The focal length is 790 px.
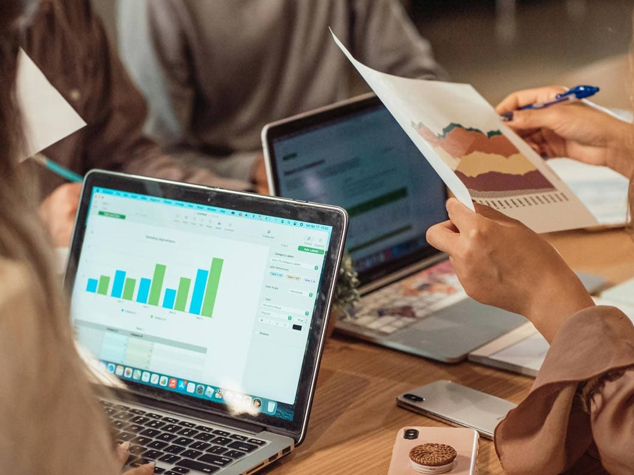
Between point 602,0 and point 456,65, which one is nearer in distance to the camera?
point 456,65

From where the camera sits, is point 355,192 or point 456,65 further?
point 456,65

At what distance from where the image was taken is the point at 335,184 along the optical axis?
1.18 meters

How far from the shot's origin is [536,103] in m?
1.18

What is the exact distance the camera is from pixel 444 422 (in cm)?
86

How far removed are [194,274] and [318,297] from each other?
153 mm

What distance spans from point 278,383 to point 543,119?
58 cm

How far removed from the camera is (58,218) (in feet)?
3.95

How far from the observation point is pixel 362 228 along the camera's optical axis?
1211 mm

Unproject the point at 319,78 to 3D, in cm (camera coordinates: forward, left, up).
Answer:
(208, -1, 42)

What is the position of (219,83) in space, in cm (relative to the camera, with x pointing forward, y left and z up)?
(200, 25, 39)

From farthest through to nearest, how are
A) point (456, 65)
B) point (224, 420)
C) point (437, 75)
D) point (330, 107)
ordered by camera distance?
point (456, 65), point (437, 75), point (330, 107), point (224, 420)

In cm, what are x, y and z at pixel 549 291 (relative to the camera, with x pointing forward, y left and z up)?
(77, -23, -5)

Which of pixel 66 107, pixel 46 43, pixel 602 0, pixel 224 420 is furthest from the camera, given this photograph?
pixel 602 0

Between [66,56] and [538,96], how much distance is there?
39.1 inches

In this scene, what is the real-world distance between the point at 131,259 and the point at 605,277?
729mm

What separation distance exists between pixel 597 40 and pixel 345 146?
5567 mm

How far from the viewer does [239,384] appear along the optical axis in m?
0.83

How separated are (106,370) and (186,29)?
120 cm

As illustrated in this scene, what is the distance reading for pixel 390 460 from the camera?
2.59 feet

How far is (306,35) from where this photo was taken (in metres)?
2.05

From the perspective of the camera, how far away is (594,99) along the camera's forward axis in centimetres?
136

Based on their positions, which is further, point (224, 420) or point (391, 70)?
point (391, 70)
